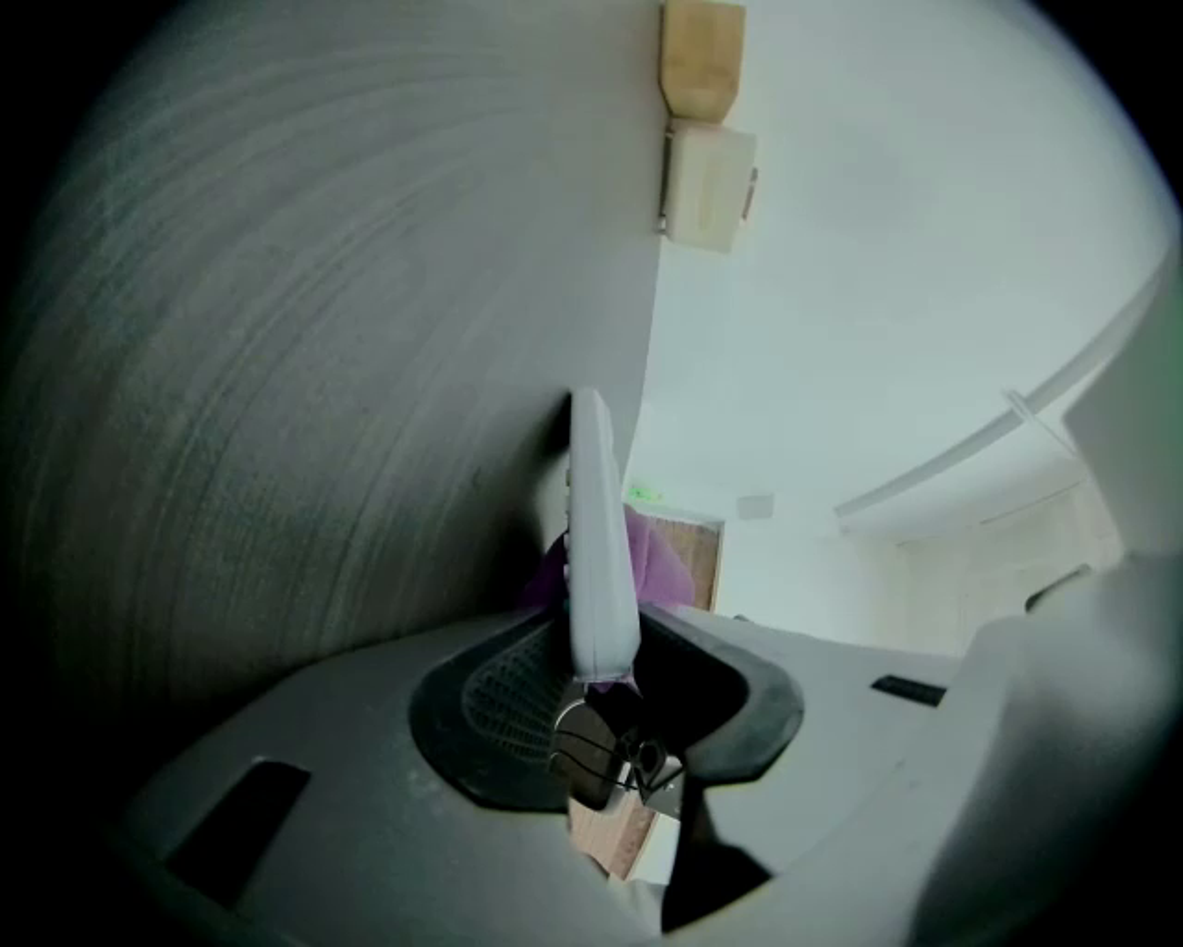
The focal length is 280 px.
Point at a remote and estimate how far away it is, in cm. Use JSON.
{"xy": [599, 528], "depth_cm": 10.0}
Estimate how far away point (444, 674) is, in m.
0.049
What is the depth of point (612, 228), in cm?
15.6
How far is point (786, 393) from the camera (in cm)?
79.7
